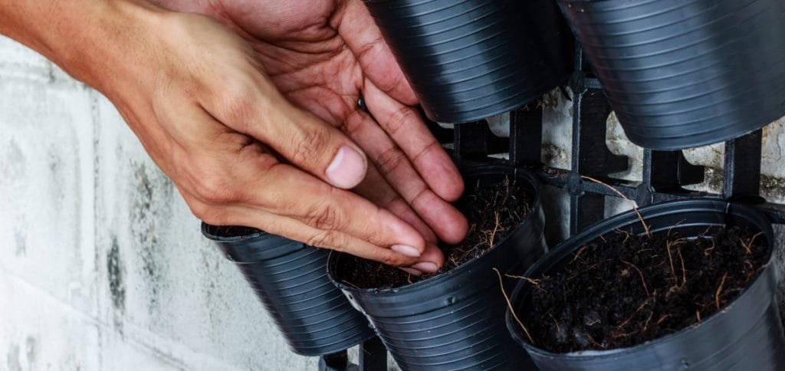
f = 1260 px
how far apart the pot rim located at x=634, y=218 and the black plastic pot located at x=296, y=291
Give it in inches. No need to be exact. About 8 inches
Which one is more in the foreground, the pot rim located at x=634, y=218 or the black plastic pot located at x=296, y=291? The pot rim
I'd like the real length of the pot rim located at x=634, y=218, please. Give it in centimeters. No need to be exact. About 11 centimeters
